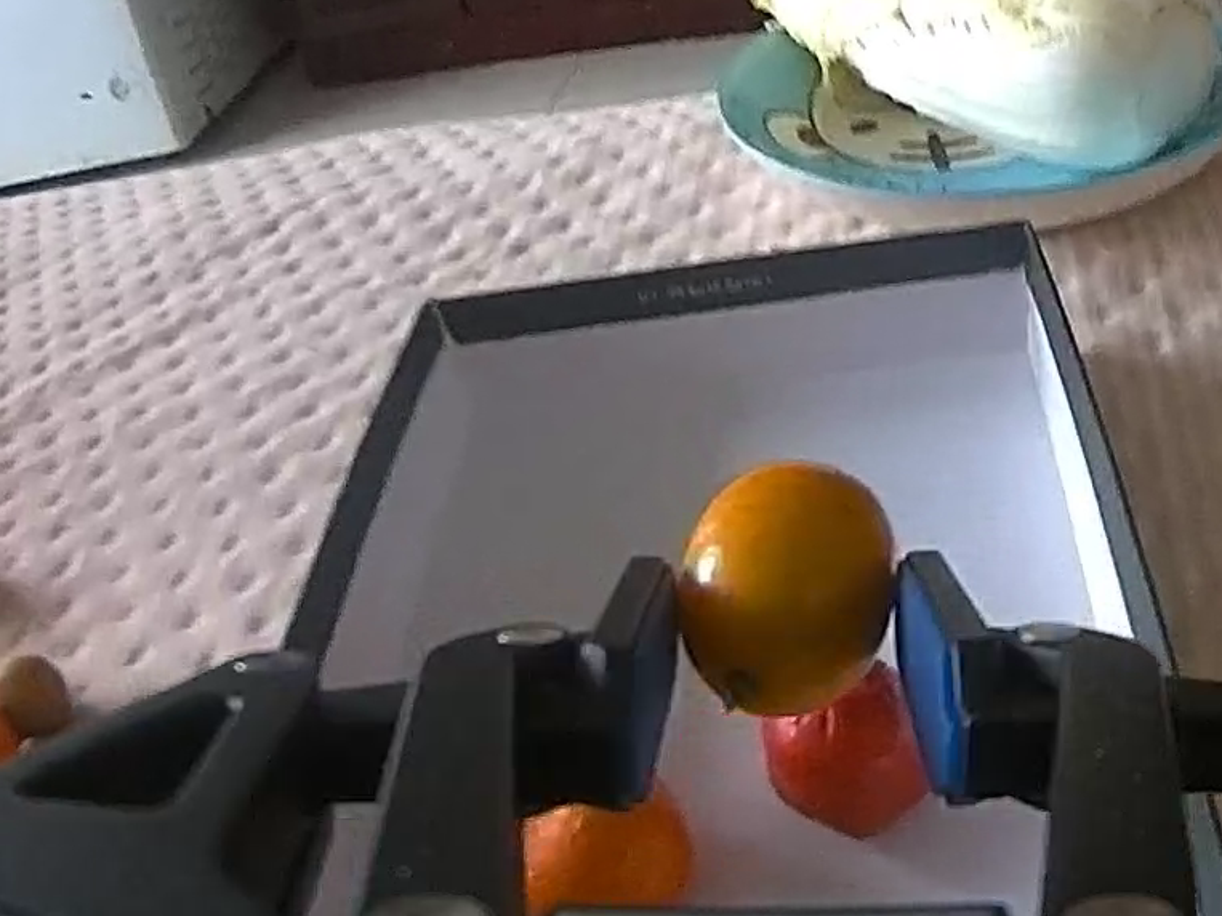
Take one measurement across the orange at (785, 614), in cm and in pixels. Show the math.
Actual span ≈ 2.9 cm
Edges: (785, 463), (785, 715)
Span in the image = 715 − 463 = 252 px
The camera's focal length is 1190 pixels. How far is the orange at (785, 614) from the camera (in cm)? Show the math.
Depth = focal length × actual span ÷ span in the image = 1190 × 2.9 ÷ 252 = 13.7 cm
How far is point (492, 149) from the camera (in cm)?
50.2
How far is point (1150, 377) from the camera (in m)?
0.318
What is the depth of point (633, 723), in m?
0.094
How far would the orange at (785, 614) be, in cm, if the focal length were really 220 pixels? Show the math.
Depth = focal length × actual span ÷ span in the image = 220 × 2.9 ÷ 252 = 2.5 cm
